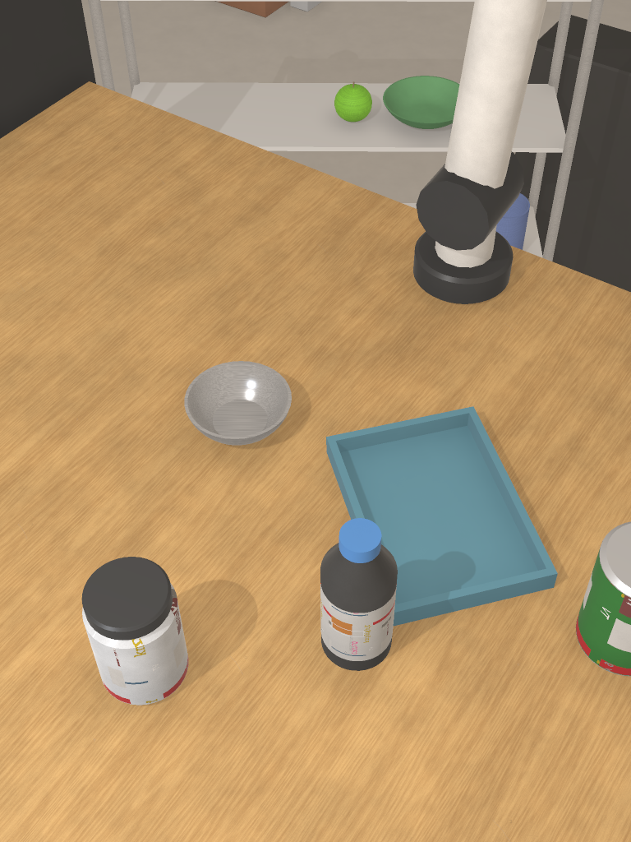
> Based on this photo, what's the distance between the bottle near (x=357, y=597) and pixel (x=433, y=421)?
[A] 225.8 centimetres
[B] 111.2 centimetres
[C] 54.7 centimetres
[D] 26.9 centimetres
[D] 26.9 centimetres
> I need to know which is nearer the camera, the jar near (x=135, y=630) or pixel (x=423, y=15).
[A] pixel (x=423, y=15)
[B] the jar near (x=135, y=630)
[B] the jar near (x=135, y=630)
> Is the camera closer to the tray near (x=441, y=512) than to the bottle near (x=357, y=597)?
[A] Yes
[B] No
[B] No
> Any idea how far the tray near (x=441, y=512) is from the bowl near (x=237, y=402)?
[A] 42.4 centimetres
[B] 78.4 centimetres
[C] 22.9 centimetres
[C] 22.9 centimetres
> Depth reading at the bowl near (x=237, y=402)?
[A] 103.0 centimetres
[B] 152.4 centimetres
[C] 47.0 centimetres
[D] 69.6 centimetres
[A] 103.0 centimetres
